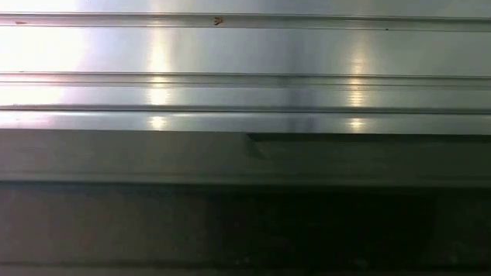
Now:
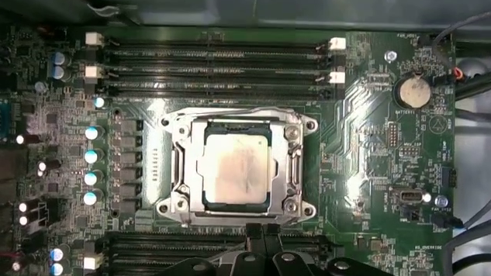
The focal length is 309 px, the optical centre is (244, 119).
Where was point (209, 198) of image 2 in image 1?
out of view
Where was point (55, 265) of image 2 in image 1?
out of view
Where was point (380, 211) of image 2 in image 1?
out of view
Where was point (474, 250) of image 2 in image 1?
out of view
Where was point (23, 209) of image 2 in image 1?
out of view
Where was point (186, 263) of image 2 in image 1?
on the gripper
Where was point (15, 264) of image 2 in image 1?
out of view
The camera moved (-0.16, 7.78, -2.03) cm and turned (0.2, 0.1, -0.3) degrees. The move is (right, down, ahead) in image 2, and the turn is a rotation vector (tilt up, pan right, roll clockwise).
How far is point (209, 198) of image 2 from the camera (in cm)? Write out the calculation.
Same point in image 1: out of view, so can't triangulate
Depth ≈ 19.2 cm
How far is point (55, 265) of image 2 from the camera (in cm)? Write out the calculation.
Same point in image 1: out of view, so can't triangulate
Depth ≈ 19.0 cm
